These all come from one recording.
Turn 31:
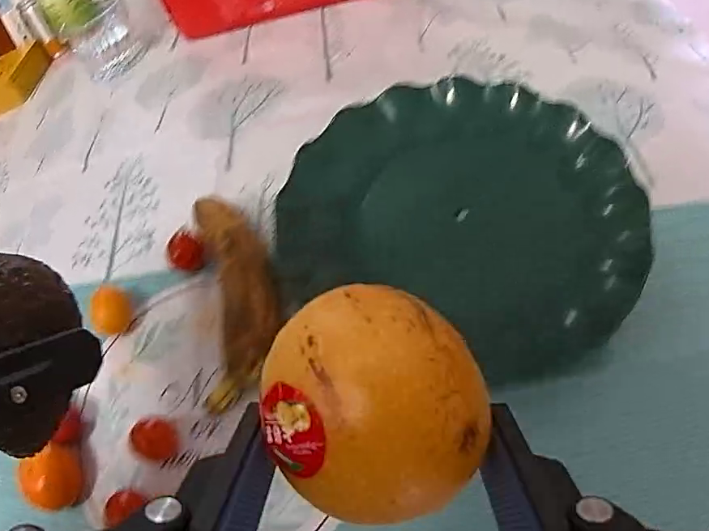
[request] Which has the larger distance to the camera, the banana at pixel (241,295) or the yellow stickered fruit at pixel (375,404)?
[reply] banana
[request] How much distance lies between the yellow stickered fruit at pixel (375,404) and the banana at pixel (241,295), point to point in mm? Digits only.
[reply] 208
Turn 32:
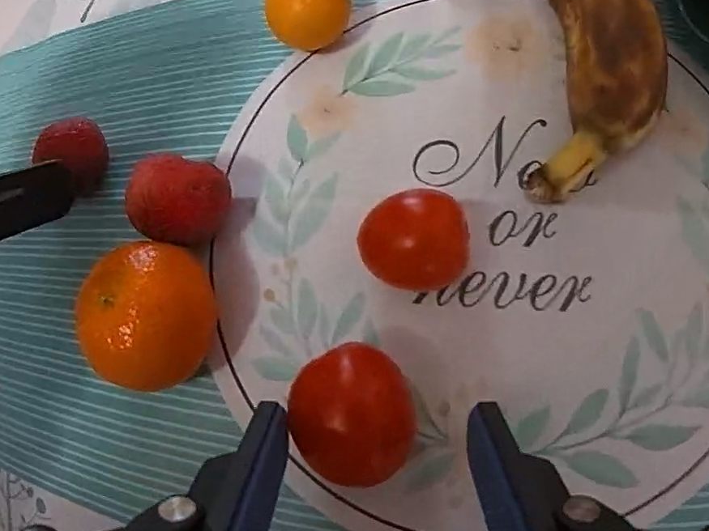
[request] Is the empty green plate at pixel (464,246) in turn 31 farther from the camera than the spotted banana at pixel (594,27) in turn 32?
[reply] Yes
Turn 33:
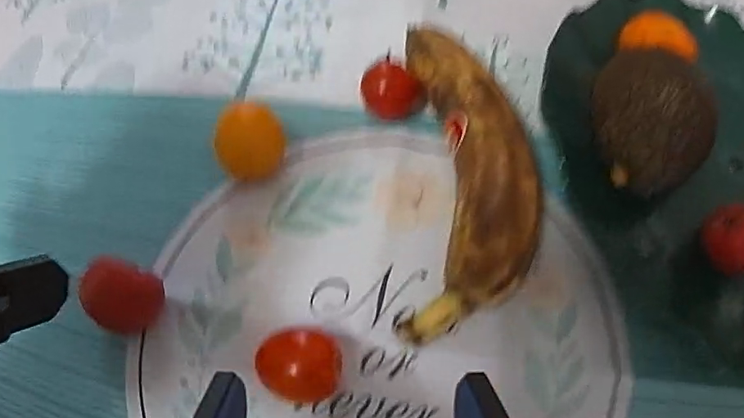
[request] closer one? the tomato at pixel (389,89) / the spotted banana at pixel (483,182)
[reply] spotted banana
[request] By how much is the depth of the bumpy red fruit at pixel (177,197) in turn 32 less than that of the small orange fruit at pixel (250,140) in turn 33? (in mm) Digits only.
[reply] 66
